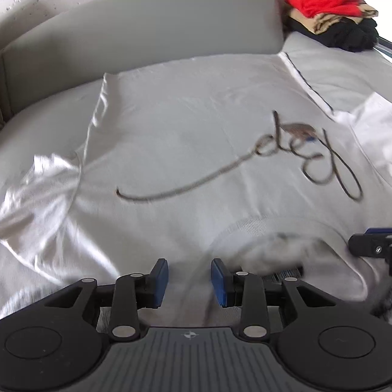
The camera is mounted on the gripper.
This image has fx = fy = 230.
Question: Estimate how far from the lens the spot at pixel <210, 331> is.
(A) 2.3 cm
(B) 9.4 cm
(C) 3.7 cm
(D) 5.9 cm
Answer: D

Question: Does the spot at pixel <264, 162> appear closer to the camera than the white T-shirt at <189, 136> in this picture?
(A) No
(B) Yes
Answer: B

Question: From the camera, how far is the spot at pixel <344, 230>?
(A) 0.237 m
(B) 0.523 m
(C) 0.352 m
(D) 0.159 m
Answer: D

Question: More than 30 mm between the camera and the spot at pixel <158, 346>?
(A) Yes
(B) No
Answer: A

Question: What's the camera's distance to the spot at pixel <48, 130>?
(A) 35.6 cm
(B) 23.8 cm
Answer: A

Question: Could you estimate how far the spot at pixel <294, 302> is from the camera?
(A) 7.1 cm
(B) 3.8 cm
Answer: A

